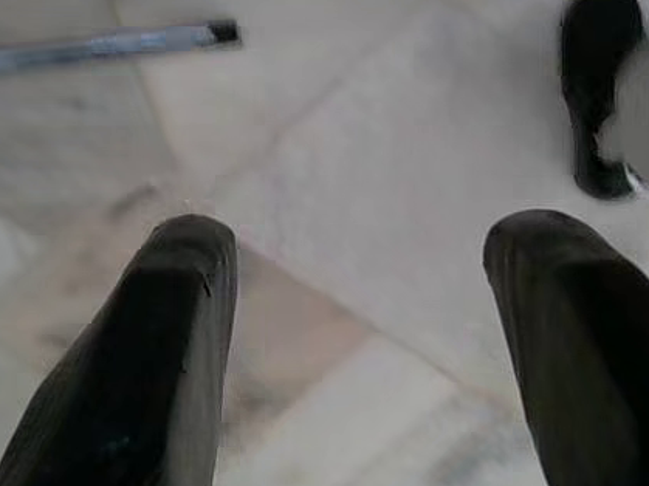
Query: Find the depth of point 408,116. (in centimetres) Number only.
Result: 60.9
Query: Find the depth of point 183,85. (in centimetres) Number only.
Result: 62.7
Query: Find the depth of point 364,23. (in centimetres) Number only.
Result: 58.7
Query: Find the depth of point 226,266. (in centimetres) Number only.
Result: 9.1
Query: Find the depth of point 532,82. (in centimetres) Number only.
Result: 58.5
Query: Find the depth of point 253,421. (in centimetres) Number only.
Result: 75.1
